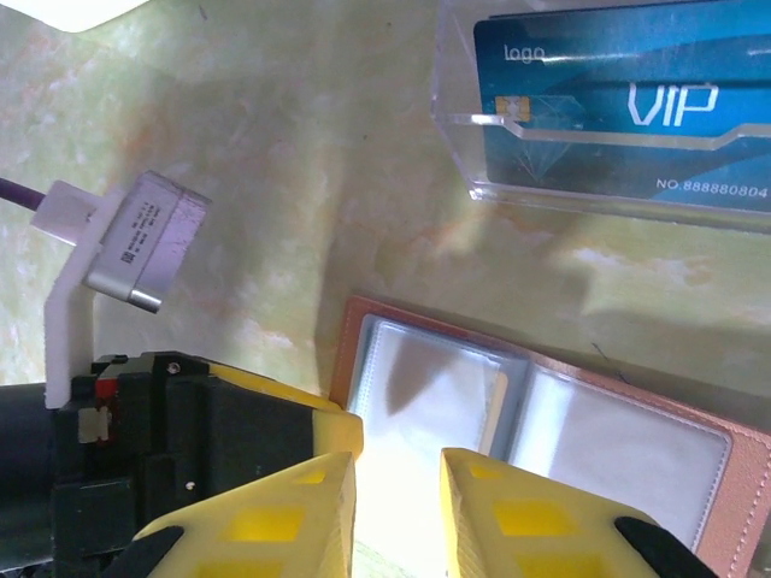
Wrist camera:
Please give the horizontal and the vertical move that line up the jaws with the blue credit card at pixel column 614, row 102.
[A] right: 6.1 cm; up: 6.5 cm [B] left: 6.1 cm; up: 6.5 cm [C] left: 6.1 cm; down: 6.5 cm [D] right: 6.1 cm; down: 6.5 cm
A
How far must the end effector move forward until its tips are level with the holder at pixel column 602, row 446?
[A] 4.7 cm [B] 3.1 cm
A
After a 10 cm push forward along its pointing axis, is the end effector still shy of the blue credit card at pixel column 614, row 102?
[A] Yes [B] No
B
